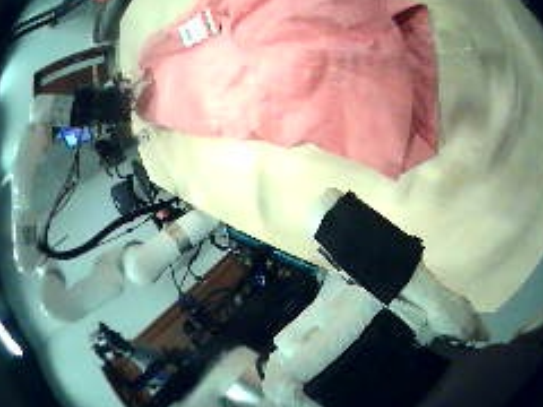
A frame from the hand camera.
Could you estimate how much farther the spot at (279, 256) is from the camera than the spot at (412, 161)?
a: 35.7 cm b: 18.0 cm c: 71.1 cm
a
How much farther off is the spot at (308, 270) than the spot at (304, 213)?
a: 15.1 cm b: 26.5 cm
a
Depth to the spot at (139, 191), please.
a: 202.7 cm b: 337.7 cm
a
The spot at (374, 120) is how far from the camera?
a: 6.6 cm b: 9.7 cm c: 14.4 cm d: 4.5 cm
b
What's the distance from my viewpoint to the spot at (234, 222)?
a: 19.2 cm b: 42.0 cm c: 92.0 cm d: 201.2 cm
b
